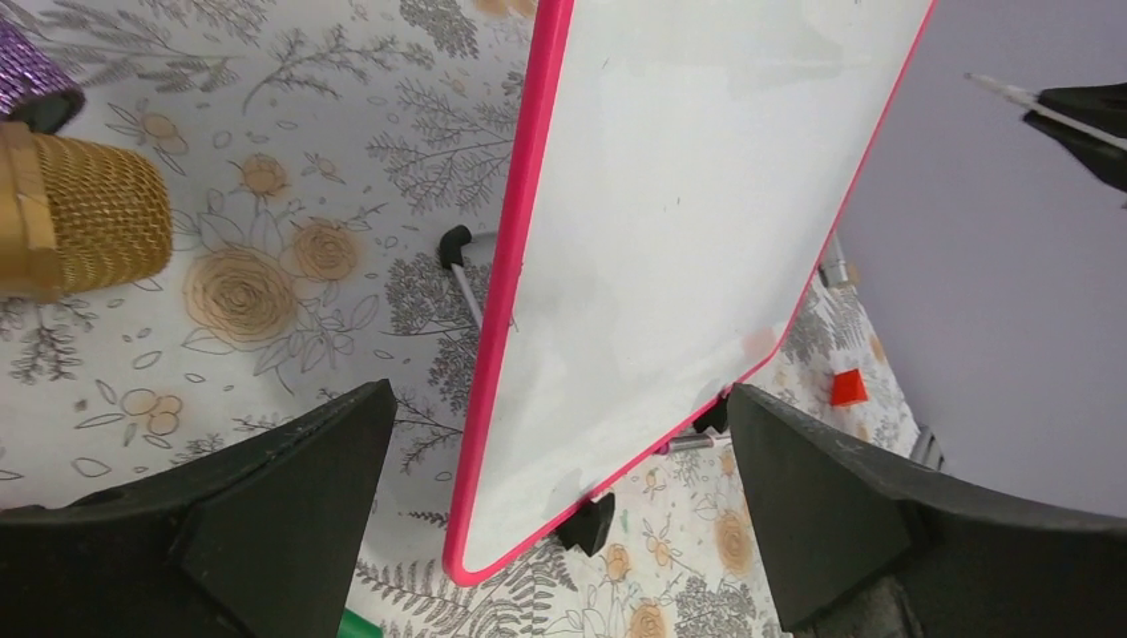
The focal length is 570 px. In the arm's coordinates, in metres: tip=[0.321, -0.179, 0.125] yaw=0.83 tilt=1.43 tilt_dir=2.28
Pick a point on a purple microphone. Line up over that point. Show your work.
Purple microphone: pixel (40, 93)
Where the gripper would land: (485, 427)
Offset right in the image ≈ -0.131 m
Offset up in the image ≈ 0.079 m
Image right, in the arm's axes = (cos(yaw), sin(yaw)) = (cos(0.83), sin(0.83)) = (0.675, 0.738)
Image up, in the arm's axes = (-sin(yaw), cos(yaw)) = (-0.738, 0.675)
Move = offset right × image right + offset up × image up = -0.131 × (0.675, 0.738) + 0.079 × (-0.738, 0.675) = (-0.147, -0.043) m
Target = tip + move = (0.321, -0.179) + (-0.147, -0.043) = (0.174, -0.222) m
Length of the move = √((-0.147)² + (-0.043)²) = 0.153 m
Lined up to begin with (within 0.02 m)? 0.153 ≥ 0.02, so no
